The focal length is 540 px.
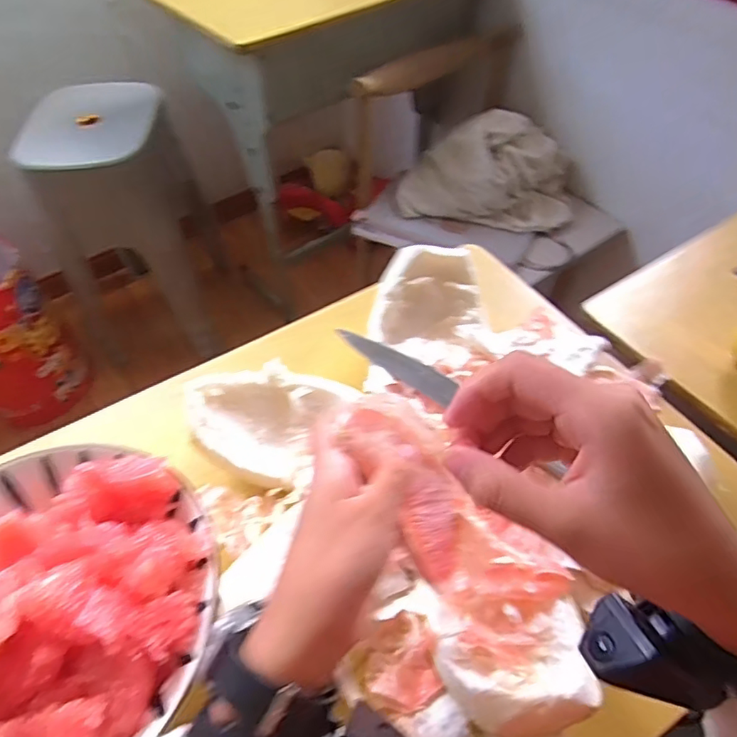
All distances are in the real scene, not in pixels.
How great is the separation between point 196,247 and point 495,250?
84.9cm

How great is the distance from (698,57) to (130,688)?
130.1 cm

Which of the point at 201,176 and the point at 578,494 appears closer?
the point at 578,494

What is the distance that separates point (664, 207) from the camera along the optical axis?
126.0cm

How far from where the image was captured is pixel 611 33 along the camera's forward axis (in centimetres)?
123.4

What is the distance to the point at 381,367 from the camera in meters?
0.419

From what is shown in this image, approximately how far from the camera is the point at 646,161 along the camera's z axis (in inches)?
50.21

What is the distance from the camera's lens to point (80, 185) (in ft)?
3.650

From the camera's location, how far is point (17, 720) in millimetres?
258

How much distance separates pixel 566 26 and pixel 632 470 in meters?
1.509

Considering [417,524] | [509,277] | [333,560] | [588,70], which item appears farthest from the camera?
[588,70]

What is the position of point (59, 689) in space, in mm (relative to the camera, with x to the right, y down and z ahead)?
(-152, 158, 268)

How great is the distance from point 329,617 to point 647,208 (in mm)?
1380

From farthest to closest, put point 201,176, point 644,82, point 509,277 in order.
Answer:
point 201,176 → point 644,82 → point 509,277

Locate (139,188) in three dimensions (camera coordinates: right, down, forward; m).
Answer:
(-0.484, -0.380, 1.151)

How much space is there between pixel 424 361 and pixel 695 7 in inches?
41.31

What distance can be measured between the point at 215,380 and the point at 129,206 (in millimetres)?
927

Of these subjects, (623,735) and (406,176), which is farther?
(406,176)

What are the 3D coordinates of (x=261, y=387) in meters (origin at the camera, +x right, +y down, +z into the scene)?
(-0.081, 0.014, 0.410)

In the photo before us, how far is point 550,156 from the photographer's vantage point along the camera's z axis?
1076 millimetres

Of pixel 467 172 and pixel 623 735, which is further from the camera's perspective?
pixel 467 172

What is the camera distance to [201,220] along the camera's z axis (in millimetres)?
1470

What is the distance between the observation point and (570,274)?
3.878 feet
